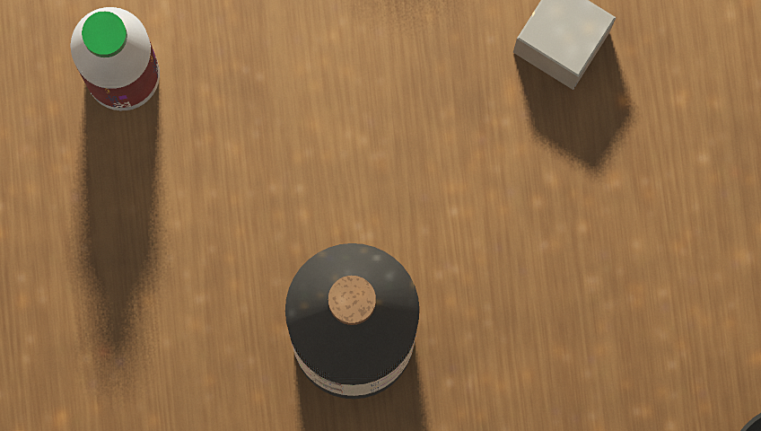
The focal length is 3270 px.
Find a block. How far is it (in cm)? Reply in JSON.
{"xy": [564, 38], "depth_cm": 233.2}
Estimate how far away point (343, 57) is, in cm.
239.3
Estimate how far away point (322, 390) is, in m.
2.357
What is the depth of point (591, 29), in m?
2.333
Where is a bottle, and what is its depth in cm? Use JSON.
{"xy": [352, 320], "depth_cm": 205.8}
